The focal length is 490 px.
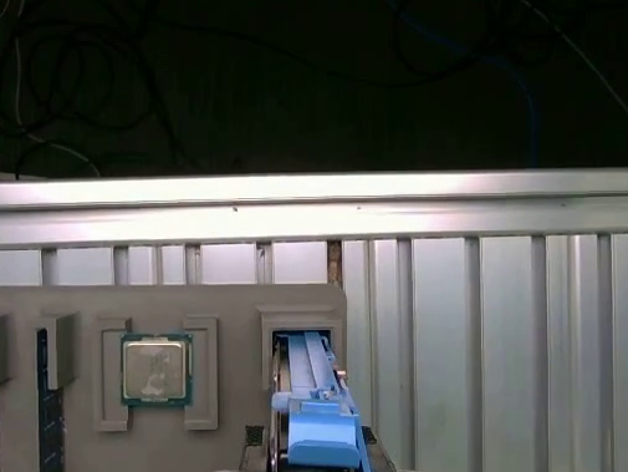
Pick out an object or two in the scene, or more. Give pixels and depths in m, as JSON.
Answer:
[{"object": "disk", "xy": [306, 366], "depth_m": 0.181}]

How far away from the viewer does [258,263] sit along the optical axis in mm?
277

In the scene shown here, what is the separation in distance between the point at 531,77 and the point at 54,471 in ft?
4.051

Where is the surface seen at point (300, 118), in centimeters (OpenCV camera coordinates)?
(-3.2, -26.2, 111.7)

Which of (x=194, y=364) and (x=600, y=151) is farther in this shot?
(x=600, y=151)

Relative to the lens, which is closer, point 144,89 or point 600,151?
point 144,89

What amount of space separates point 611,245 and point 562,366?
77mm

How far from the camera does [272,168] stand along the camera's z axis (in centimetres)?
110.9

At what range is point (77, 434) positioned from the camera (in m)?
0.254

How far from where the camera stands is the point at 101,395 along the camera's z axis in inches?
9.80

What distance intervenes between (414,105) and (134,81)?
63.2cm

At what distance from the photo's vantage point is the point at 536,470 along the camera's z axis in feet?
0.952

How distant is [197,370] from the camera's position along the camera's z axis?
254 millimetres

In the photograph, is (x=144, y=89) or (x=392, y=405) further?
(x=144, y=89)

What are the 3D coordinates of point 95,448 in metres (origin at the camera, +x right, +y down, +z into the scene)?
(-0.119, 0.116, 0.255)

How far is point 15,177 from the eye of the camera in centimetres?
103.8

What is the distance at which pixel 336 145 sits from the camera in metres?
1.125

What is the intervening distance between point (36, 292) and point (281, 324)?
0.137 metres
